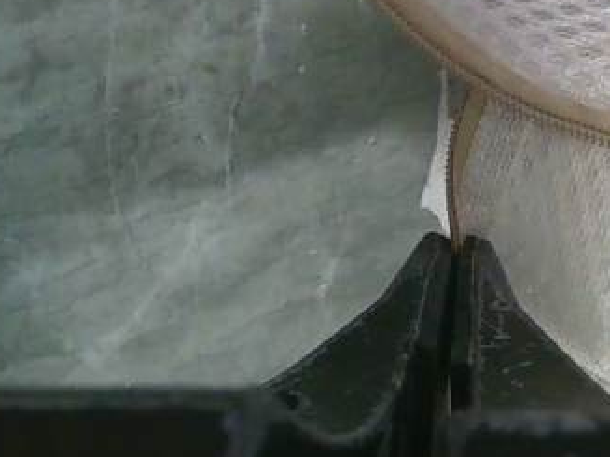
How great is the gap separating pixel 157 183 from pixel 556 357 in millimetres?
113

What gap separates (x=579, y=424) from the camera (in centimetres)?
3.3

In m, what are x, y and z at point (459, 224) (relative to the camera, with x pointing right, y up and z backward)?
(0.028, 0.001, -0.143)

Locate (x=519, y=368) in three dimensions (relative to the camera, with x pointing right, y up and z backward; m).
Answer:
(0.022, -0.015, -0.084)

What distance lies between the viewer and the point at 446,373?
0.293 feet

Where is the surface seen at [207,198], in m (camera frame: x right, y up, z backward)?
(-0.020, 0.007, -0.185)

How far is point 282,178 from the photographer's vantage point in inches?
7.39

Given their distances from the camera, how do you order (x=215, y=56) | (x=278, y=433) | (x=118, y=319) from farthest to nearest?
(x=118, y=319) → (x=215, y=56) → (x=278, y=433)

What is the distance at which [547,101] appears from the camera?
0.122m

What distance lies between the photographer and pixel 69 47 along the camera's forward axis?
16.3cm

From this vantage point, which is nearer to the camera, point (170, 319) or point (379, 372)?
point (379, 372)

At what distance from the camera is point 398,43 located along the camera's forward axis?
7.05 inches

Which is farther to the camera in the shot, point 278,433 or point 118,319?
point 118,319

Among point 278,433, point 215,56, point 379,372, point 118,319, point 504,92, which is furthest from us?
point 118,319

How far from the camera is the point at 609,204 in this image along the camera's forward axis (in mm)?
129

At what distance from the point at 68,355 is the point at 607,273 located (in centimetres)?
12.1

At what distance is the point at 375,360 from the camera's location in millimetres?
89

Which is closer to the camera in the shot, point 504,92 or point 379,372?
point 379,372

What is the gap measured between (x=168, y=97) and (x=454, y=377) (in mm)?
105

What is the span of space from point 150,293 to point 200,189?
0.027 metres

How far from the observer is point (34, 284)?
0.185 meters

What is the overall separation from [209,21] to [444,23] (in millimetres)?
59

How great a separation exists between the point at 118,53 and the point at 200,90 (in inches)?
0.68
